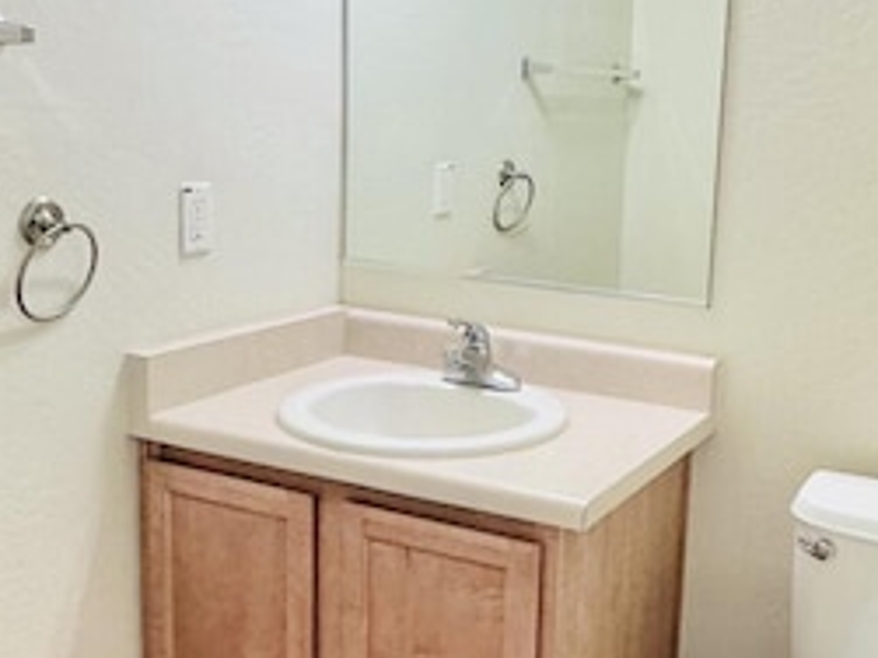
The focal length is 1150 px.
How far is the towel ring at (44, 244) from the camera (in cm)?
170.8
